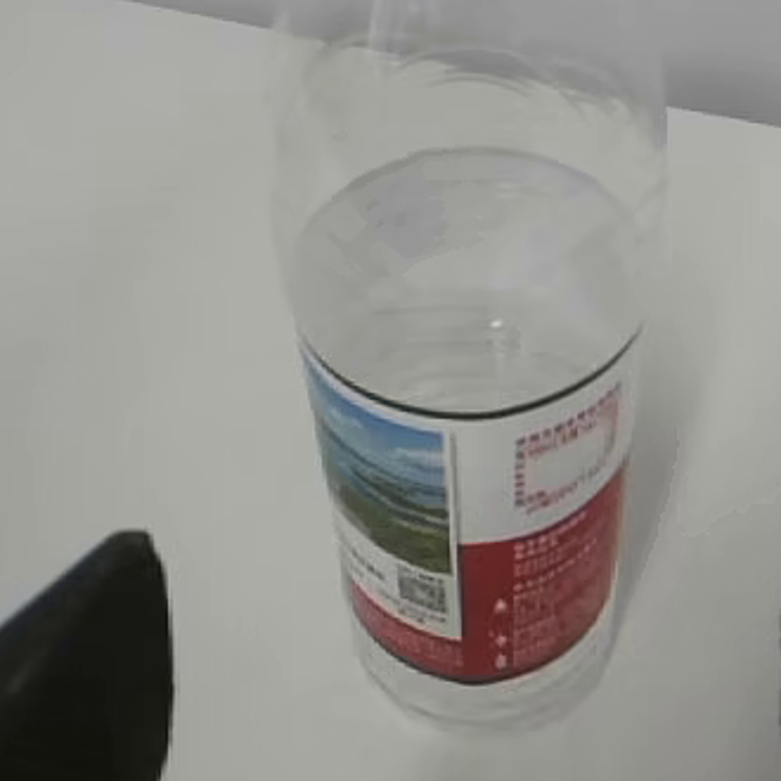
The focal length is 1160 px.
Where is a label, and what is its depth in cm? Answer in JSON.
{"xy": [474, 521], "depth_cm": 20.0}
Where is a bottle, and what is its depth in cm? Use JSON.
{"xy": [486, 443], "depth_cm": 18.5}
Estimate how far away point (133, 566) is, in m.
0.11
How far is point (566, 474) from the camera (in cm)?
19.9
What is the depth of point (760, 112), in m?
0.45
